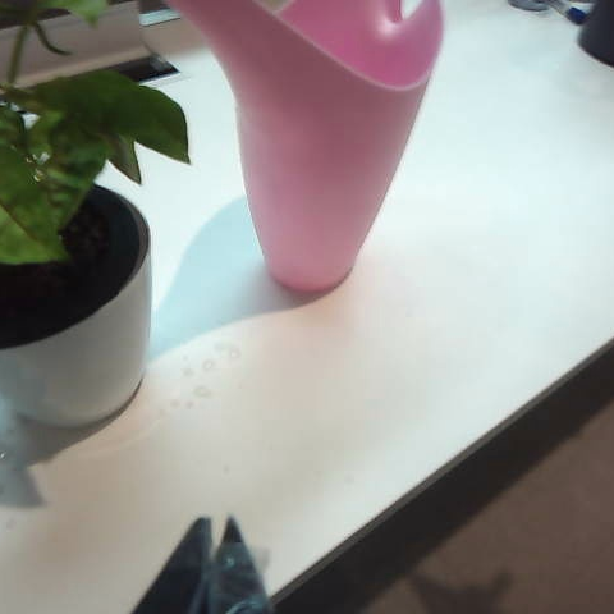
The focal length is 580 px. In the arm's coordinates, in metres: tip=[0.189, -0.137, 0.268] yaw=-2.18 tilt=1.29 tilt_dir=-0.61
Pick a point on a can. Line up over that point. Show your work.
Can: at (333, 142)
Going straight down, the gripper lands: below the picture
Error right in the picture ≈ 0.042 m
Error up in the picture ≈ 0.272 m
Picture right, in the arm's axes = (cos(yaw), sin(yaw)) = (cos(-2.18), sin(-2.18)) = (-0.572, -0.820)
Picture up, in the arm's axes = (-sin(yaw), cos(yaw)) = (0.820, -0.572)
Move = error right · picture right + error up · picture up = 0.042 · (-0.572, -0.820) + 0.272 · (0.820, -0.572) = (0.199, -0.190) m
Goal = tip + move = (0.189, -0.137) + (0.199, -0.190) = (0.388, -0.327) m
Length of the move = √(0.199² + (-0.190)²) = 0.275 m
Lined up to begin with (within 0.02 m)? 0.275 ≥ 0.02, so no
